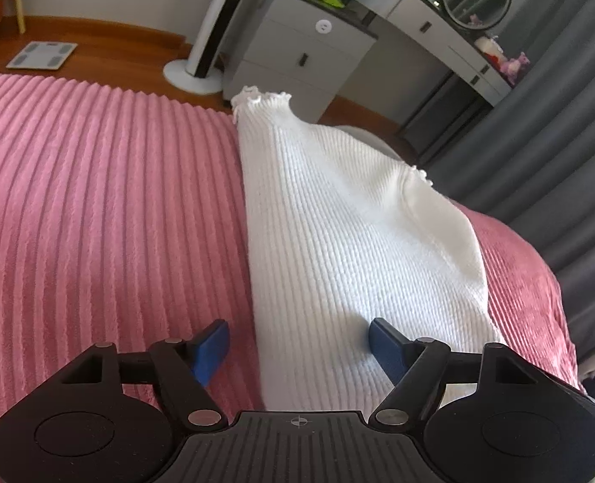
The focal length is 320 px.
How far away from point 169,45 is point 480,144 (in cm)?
155.0

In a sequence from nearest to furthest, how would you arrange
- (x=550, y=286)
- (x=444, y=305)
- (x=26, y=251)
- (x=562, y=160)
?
(x=26, y=251) < (x=444, y=305) < (x=550, y=286) < (x=562, y=160)

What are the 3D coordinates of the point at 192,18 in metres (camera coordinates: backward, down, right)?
(-1.136, -1.012, -0.471)

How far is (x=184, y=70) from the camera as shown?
1.135 m

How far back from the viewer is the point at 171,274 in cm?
16.2

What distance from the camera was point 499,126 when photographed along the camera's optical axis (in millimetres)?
1233

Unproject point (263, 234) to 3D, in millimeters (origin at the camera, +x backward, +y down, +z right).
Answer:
(-177, -4, -19)

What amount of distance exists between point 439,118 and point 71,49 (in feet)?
6.181

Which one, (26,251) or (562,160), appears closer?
(26,251)

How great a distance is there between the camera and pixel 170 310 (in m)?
0.151

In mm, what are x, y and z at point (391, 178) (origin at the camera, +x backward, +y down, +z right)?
(-265, -55, 81)

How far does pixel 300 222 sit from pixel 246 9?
1213 mm

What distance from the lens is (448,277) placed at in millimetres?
207

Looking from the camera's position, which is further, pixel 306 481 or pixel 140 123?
pixel 140 123

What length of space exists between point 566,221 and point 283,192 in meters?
1.285

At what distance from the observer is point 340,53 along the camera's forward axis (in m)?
0.994

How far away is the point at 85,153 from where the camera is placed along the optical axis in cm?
16.7

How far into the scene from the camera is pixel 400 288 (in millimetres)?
179

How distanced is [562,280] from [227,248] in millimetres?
1257

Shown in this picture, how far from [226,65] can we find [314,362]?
128.7 centimetres

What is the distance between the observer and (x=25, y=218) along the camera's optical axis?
126mm

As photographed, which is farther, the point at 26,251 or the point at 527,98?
the point at 527,98

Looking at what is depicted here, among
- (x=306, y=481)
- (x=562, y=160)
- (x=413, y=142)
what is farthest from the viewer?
(x=413, y=142)
